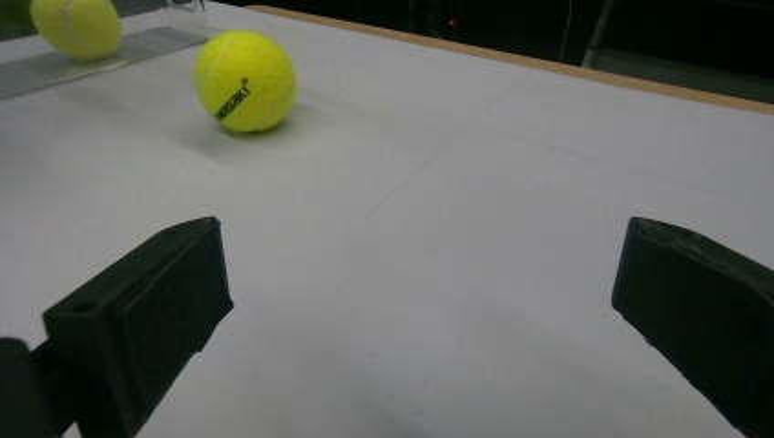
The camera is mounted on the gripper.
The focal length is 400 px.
Could you tell me the width of the tennis ball seen at column 243, row 70, in mm? Reply in plain English.
The estimated width of the tennis ball seen at column 243, row 70 is 61 mm.
how far away is the tennis ball seen at column 243, row 70 from the camera in this shot
Use mm. Reply in plain English.
The depth at the tennis ball seen at column 243, row 70 is 241 mm.
